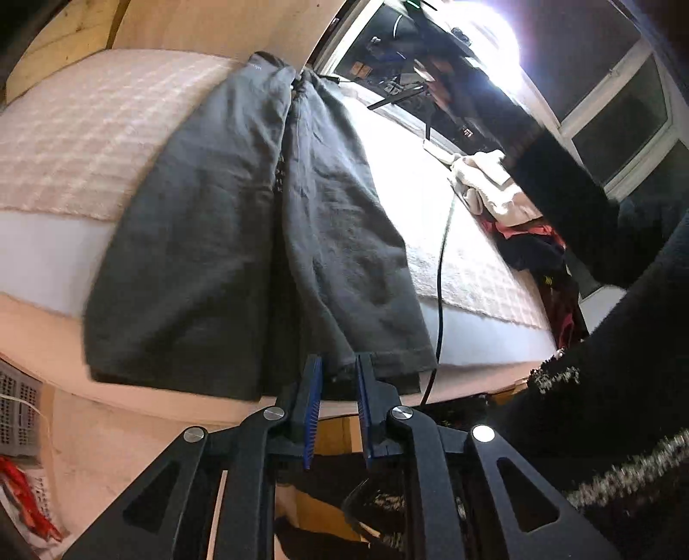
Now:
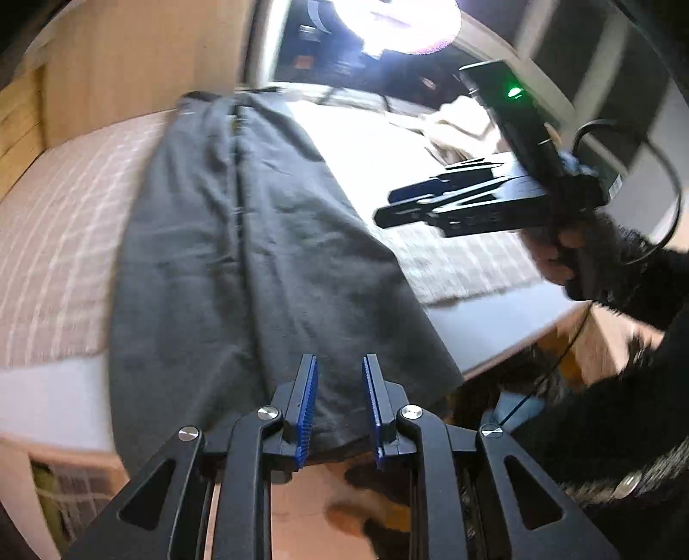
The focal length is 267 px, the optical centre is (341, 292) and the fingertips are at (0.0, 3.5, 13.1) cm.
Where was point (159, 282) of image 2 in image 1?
[193, 183]
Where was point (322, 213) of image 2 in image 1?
[352, 188]
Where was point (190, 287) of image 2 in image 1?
[220, 197]
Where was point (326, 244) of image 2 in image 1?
[349, 212]
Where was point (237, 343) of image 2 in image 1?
[250, 255]
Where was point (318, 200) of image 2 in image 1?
[351, 177]
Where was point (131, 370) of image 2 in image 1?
[137, 243]
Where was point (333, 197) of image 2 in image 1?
[364, 181]
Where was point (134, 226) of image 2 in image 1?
[183, 133]
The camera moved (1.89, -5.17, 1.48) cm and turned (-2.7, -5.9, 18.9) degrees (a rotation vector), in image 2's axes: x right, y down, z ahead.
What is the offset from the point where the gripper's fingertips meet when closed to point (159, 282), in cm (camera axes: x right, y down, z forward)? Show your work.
In image 1: (193, 183)
Lens distortion: too large to triangulate
Depth ~ 18.6 cm
Right of the camera ~ -15.2 cm
Down from the camera ~ -0.8 cm
Offset = (right, down, depth) - fingertips = (-15.2, -0.8, 18.6) - (0.0, 3.5, 13.1) = (-15.2, -4.3, 5.5) cm
Is that point where the fingertips would close? no
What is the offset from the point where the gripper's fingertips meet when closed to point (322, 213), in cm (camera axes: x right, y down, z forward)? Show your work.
In image 1: (352, 188)
Lens distortion: too large to triangulate
Depth ~ 26.9 cm
Right of the camera ~ -2.0 cm
Down from the camera ~ -8.2 cm
Offset = (right, down, depth) - fingertips = (-2.0, -8.2, 26.9) - (0.0, 3.5, 13.1) = (-2.0, -11.7, 13.8) cm
Is that point where the fingertips would close? no
